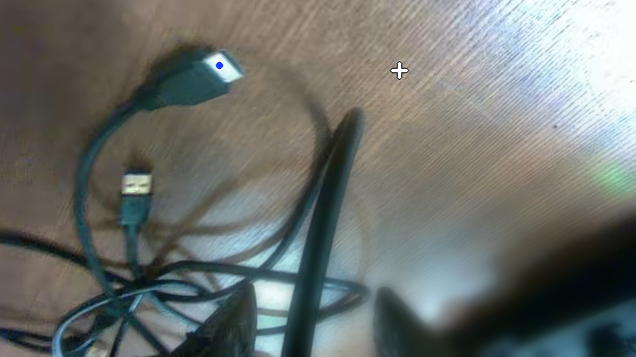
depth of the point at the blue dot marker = 5in
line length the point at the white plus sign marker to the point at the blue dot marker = 3in
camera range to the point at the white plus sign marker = 5in
